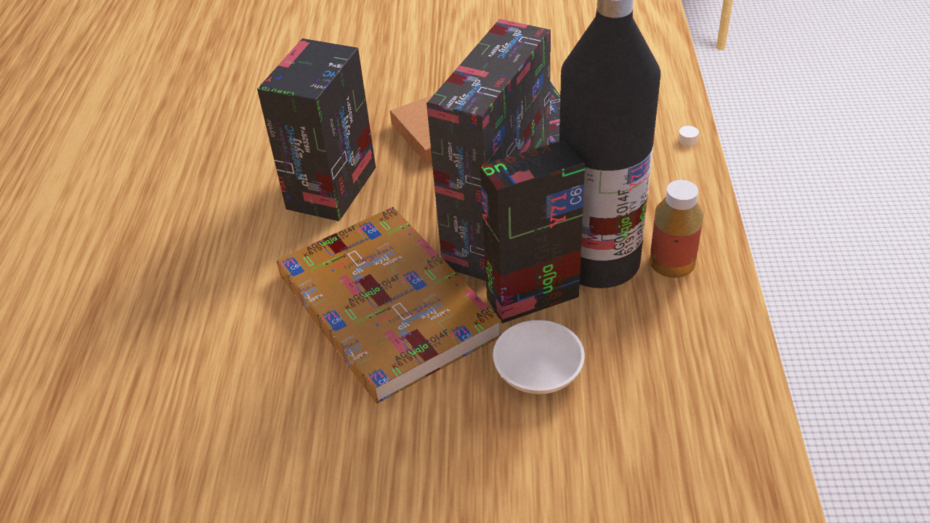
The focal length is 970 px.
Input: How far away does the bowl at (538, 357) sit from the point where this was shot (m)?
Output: About 0.928m
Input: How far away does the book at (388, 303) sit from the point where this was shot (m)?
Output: About 0.962m
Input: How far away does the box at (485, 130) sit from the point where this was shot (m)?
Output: About 0.875m
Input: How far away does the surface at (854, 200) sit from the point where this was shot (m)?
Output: About 2.466m
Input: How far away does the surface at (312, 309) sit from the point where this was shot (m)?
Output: About 0.967m
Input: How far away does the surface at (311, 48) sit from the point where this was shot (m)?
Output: About 1.037m
